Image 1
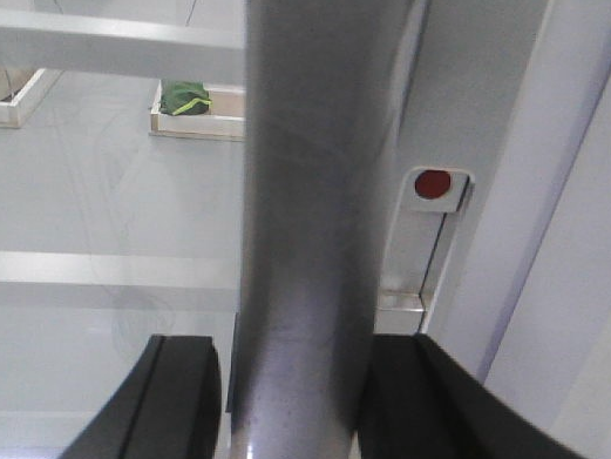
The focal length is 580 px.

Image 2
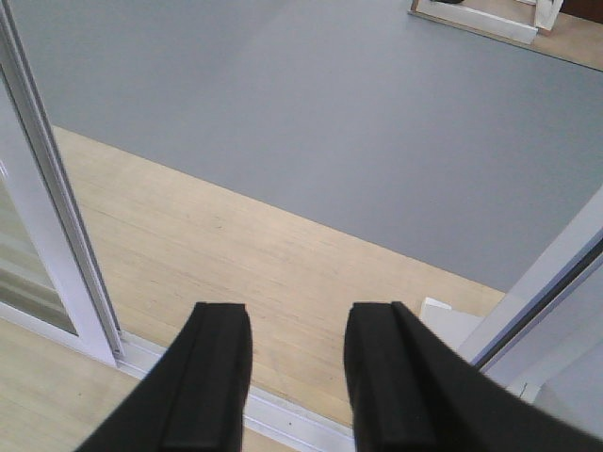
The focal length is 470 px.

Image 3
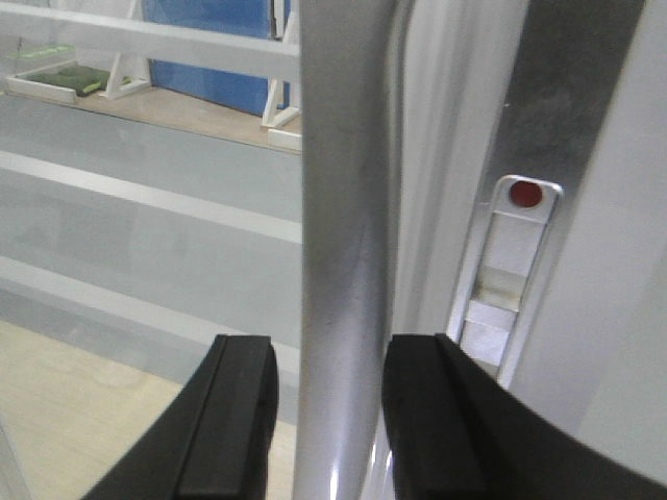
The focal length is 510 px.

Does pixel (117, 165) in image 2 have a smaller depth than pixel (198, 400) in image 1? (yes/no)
no
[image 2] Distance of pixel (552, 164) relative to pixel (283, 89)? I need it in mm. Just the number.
1040
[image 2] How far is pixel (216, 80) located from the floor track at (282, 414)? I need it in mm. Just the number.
1243
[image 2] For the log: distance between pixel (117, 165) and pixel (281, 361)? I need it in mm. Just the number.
782
